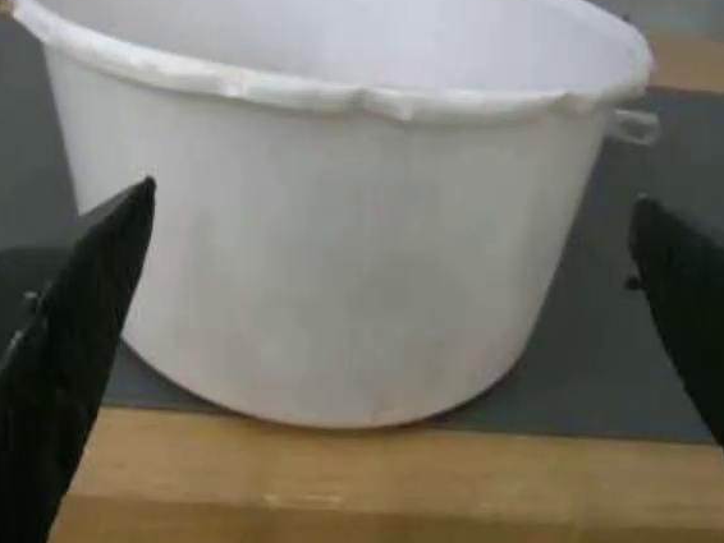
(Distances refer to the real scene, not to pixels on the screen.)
Point (90, 63) to point (247, 299), how far?
Answer:
~3 in
How far away does point (369, 185) sit from the point where this was shot?
Answer:
~7 in
Could you figure out which of point (496, 487) and point (624, 145) is farther away?
Answer:
Point (624, 145)
Find the depth of point (247, 299).
Answer:
~7 in
Would point (347, 446) be farther from the viewpoint than point (90, 63)?
Answer:
Yes
